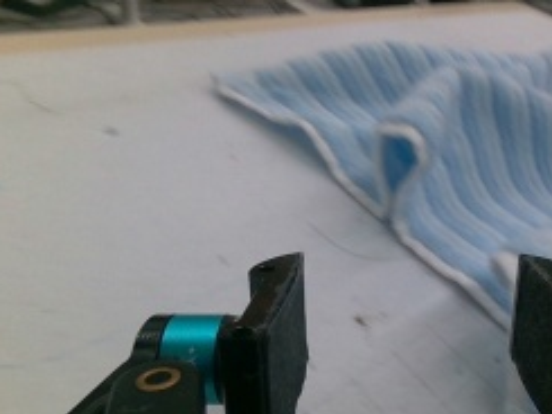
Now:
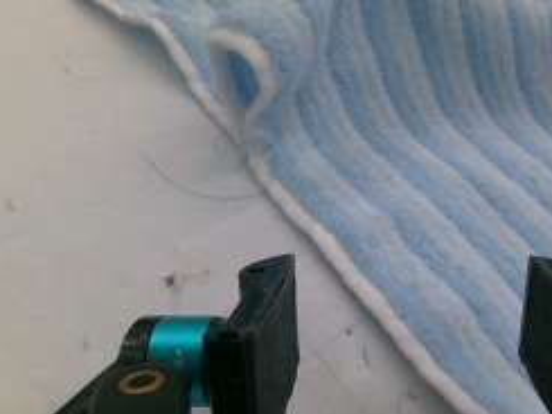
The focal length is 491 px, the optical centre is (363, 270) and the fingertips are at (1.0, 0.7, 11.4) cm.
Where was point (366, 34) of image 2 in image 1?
[463, 130]
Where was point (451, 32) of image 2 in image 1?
[522, 128]
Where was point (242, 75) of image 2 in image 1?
[390, 159]
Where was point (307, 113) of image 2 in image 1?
[429, 189]
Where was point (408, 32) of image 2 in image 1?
[492, 128]
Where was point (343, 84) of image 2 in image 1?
[449, 166]
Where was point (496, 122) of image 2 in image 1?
out of view
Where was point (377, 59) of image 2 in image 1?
[472, 148]
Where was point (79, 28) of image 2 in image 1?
[235, 127]
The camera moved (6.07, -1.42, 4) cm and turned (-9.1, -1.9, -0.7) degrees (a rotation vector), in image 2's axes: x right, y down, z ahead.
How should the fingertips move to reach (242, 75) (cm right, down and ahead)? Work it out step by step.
Same point in image 1: (390, 159)
Lens distortion: small
Corrected for the turn = (390, 159) rotated by (9.1, 1.9, 0.7) degrees = (410, 73)
Parallax in x = 410 - 242 = 168 px
Pixels from centre = 410 - 363 = 47 px
Depth = (focal length · move right - pixels from centre · move ahead) / parallax = (491 · 6.07 - 47 · 4) / 168 = (2980.37 - 188) / 168 = 2792.37 / 168 = 16.6 cm
Right of the camera = (x - centre x) · depth / focal length = (242 - 363) · 16.6 / 491 = -4.1 cm
Down from the camera = (y - centre y) · depth / focal length = (75 - 270) · 16.6 / 491 = -6.6 cm
Offset = (right, down, depth) - fingertips = (-4.1, -6.6, 16.6) - (1.0, 0.7, 11.4) = (-5.1, -7.3, 5.2) cm
Would closing now pinch that exact spot? no
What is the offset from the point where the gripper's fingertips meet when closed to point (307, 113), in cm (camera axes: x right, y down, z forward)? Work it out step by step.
Same point in image 1: (429, 189)
Lens distortion: small
Corrected for the turn = (429, 189) rotated by (9.1, 1.9, 0.7) degrees = (450, 106)
Parallax in x = 450 - 307 = 143 px
Pixels from centre = 450 - 363 = 87 px
Depth = (focal length · move right - pixels from centre · move ahead) / parallax = (491 · 6.07 - 87 · 4) / 143 = (2980.37 - 348) / 143 = 2632.37 / 143 = 18.4 cm
Right of the camera = (x - centre x) · depth / focal length = (307 - 363) · 18.4 / 491 = -2.1 cm
Down from the camera = (y - centre y) · depth / focal length = (113 - 270) · 18.4 / 491 = -5.9 cm
Offset = (right, down, depth) - fingertips = (-2.1, -5.9, 18.4) - (1.0, 0.7, 11.4) = (-3.1, -6.6, 7.0) cm
Would closing now pinch that exact spot? no
